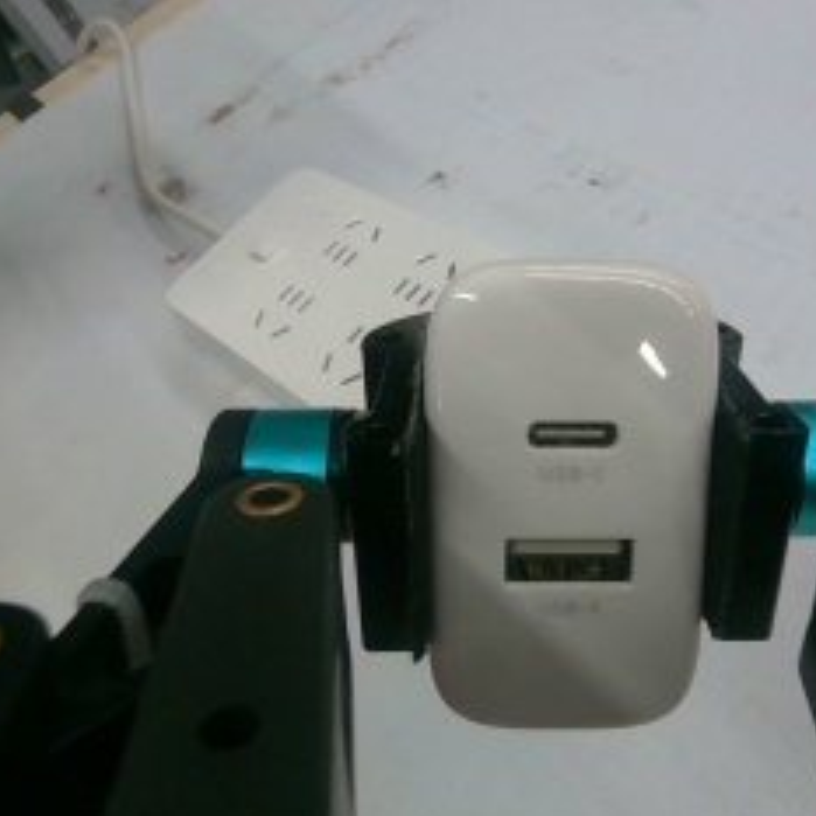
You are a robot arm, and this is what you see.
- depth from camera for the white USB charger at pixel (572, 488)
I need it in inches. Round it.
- about 4 in
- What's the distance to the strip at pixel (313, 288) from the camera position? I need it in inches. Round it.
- about 12 in
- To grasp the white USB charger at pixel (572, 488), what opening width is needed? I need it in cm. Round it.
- about 3 cm
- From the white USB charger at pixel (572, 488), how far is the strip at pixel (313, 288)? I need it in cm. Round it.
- about 22 cm
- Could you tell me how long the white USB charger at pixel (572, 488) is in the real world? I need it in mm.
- about 59 mm
